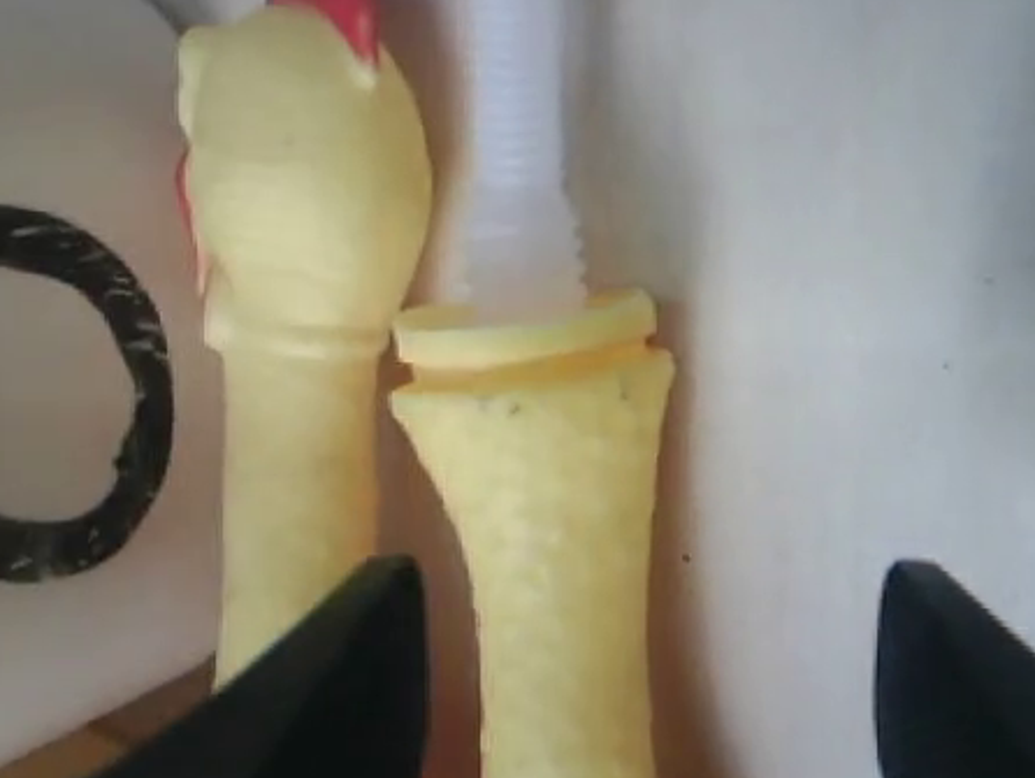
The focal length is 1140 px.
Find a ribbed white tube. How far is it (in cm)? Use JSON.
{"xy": [523, 256], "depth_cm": 16.4}
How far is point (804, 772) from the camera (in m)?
0.173
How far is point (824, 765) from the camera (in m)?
0.171
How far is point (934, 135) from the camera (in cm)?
14.9
